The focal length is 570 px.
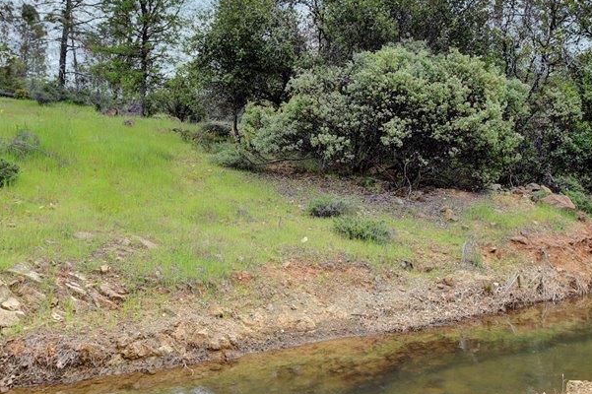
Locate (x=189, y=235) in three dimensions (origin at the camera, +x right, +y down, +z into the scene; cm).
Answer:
(-198, 70, 1080)

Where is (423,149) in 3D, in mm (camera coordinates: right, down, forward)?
(3506, -1337, 15565)

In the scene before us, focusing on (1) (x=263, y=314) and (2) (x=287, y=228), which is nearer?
(1) (x=263, y=314)

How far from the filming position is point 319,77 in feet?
53.3

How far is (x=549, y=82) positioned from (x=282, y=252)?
13947mm

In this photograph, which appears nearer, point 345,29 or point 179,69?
point 345,29

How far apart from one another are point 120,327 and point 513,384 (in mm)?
5550

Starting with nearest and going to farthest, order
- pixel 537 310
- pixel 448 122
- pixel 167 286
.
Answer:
pixel 167 286
pixel 537 310
pixel 448 122

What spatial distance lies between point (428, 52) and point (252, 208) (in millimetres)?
7675

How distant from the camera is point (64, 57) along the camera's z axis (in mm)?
31239

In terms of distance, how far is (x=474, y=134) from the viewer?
1482 centimetres

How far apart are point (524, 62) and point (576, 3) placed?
15.9ft

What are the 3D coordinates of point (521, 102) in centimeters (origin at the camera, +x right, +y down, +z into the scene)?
(696, -292, 1725)

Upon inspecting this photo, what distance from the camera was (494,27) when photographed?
1957 centimetres

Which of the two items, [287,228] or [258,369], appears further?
[287,228]

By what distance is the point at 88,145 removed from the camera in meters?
15.2

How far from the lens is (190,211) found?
12.3m

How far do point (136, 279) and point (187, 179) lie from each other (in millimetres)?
5799

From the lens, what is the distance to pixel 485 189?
16989mm

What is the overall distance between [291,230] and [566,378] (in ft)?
18.7

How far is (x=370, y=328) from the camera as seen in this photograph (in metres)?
9.87

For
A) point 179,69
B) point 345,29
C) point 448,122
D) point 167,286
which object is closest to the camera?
point 167,286

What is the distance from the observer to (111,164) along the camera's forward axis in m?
14.4
